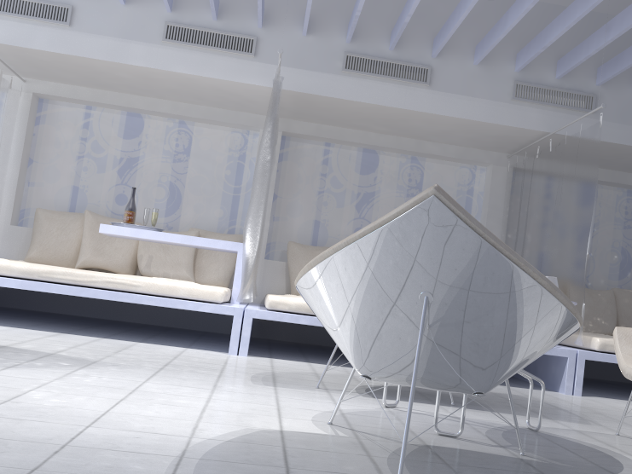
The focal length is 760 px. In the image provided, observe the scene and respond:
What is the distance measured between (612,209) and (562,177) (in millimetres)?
1987

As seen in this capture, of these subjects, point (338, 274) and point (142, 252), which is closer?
point (338, 274)

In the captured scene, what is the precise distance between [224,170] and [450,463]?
521 centimetres

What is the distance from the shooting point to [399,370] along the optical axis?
85.3 inches

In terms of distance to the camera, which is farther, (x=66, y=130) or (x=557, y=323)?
(x=66, y=130)

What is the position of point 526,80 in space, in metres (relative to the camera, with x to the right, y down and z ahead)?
(1.72, -1.28, 6.10)

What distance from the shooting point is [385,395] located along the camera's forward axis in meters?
3.20

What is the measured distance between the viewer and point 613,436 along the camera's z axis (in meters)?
3.18

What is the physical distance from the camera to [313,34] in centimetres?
600

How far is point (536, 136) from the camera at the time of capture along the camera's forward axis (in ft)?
20.6

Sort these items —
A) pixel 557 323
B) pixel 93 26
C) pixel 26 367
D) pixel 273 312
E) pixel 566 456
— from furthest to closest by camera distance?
pixel 93 26 > pixel 273 312 > pixel 26 367 > pixel 566 456 > pixel 557 323

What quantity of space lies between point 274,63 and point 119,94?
1.68 metres

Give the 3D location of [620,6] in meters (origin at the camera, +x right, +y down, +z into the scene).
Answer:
(2.47, -1.87, 6.01)

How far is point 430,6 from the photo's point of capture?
6.08 metres

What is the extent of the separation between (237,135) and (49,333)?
118 inches

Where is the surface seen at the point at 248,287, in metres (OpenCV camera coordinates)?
(-0.43, 0.33, 4.90)

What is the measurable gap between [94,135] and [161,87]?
975mm

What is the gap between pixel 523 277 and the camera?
198 cm

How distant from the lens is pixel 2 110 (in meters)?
6.35

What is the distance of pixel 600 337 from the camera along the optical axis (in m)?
5.29

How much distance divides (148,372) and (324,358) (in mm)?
2175

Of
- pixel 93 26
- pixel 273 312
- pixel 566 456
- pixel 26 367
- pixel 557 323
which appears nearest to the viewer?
pixel 557 323

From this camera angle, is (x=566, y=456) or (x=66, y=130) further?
(x=66, y=130)
